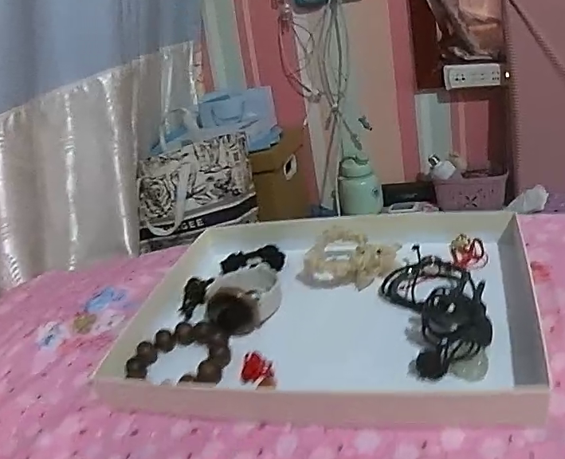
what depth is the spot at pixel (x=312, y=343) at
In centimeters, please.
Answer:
37.6
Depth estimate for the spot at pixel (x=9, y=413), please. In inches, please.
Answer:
14.8
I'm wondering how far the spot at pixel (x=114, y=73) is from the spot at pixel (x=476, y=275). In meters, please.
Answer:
0.673
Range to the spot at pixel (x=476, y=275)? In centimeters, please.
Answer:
40.6
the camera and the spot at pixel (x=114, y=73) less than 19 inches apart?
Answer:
no
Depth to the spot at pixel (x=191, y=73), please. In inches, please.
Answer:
51.4
